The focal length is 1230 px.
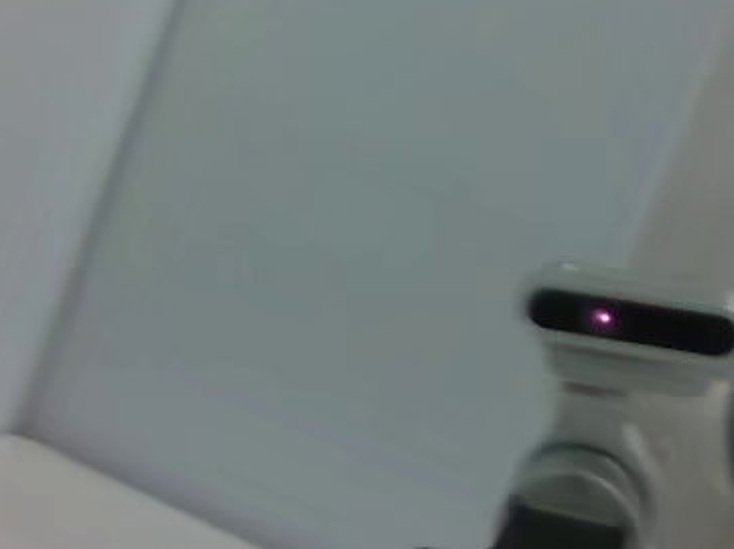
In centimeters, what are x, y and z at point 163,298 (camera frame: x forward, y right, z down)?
(100.0, -16.6, 2.0)

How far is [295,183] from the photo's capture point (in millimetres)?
978

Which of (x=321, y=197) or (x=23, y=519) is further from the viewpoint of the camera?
(x=321, y=197)

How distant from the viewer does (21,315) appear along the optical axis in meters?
0.937

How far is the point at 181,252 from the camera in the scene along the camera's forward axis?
0.996 m

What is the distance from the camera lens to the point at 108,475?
1.010 metres

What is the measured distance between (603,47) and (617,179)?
0.101 metres

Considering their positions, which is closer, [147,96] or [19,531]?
[19,531]

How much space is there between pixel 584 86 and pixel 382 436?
0.315 metres

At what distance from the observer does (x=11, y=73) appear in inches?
30.74

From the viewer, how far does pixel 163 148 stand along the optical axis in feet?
3.260

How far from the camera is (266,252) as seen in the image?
98.4cm

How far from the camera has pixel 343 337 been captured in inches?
38.51

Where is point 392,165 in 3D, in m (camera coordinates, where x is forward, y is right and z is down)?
(0.966, 0.020, -0.086)

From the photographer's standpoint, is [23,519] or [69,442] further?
[69,442]

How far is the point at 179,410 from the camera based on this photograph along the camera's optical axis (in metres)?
1.002

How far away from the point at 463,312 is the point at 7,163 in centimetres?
36.2

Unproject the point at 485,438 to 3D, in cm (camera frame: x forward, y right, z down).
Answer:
(96.6, 9.2, 12.8)

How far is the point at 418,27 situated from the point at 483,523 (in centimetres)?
39.0

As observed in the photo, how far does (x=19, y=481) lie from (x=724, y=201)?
4.591ft

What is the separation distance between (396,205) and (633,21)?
22.7cm
